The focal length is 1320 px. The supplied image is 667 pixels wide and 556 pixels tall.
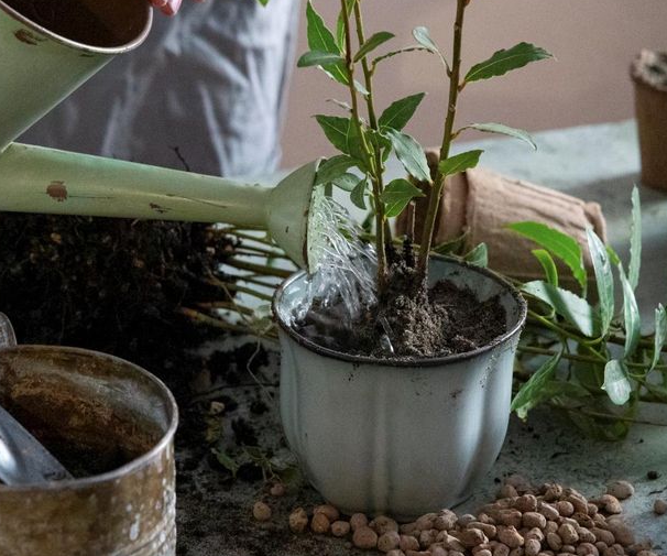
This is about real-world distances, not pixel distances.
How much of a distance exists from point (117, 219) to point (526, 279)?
0.35 m

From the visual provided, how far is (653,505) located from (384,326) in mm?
228

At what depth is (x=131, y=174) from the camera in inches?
33.2

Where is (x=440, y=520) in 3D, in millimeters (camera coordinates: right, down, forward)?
(69, 157, 865)

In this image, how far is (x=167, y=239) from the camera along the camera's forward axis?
3.45 feet

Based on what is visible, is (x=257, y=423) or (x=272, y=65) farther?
(x=272, y=65)

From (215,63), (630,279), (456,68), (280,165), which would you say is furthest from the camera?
(280,165)

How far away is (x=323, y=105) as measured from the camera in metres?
2.17

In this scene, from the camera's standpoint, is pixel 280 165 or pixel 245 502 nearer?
pixel 245 502

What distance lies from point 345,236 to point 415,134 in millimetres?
1323

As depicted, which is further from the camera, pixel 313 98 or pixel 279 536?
pixel 313 98

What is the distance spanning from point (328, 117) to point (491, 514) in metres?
0.28

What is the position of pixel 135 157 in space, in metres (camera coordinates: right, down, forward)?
(-0.22, -0.14, 1.48)

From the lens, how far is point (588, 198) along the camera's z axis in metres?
1.37

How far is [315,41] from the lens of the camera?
822 mm

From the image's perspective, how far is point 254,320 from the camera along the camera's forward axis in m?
1.07

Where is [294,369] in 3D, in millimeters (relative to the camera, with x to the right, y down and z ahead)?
(-25, 59, 861)

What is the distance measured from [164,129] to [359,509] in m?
0.72

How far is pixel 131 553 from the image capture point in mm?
678

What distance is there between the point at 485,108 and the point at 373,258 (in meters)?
1.40

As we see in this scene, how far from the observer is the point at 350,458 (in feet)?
2.82

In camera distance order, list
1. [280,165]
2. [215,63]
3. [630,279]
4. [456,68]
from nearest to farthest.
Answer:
[456,68]
[630,279]
[215,63]
[280,165]

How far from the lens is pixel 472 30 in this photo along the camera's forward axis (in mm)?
2231
